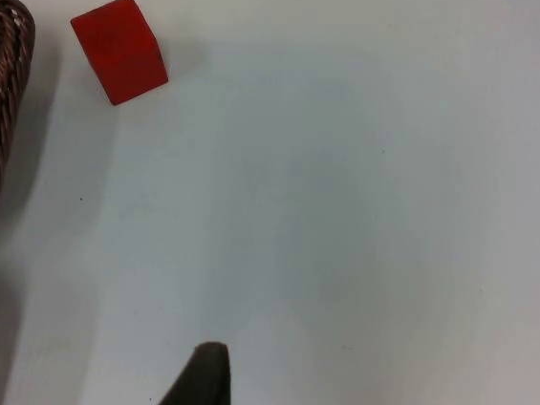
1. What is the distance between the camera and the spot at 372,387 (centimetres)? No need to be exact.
~38 cm
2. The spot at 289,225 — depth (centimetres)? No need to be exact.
~42 cm
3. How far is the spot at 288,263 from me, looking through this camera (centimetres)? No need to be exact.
~41 cm
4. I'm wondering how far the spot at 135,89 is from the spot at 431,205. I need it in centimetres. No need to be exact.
~24 cm
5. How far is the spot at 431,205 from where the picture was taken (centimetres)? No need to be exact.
~43 cm
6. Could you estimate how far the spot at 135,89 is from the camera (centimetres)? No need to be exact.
~45 cm
